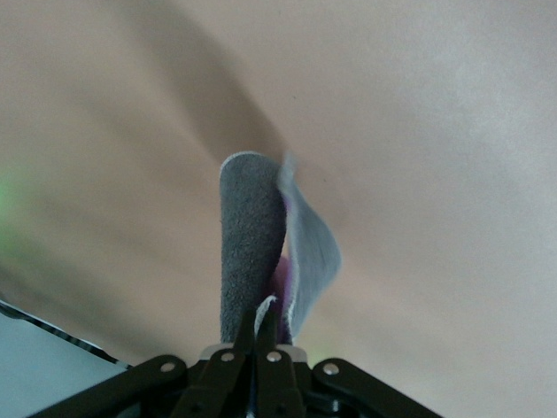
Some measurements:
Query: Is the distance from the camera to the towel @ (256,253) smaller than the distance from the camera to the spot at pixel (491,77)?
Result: yes
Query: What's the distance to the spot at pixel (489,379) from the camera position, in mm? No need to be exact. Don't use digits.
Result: six hundred ninety-nine millimetres
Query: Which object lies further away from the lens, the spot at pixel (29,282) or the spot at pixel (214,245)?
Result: the spot at pixel (29,282)
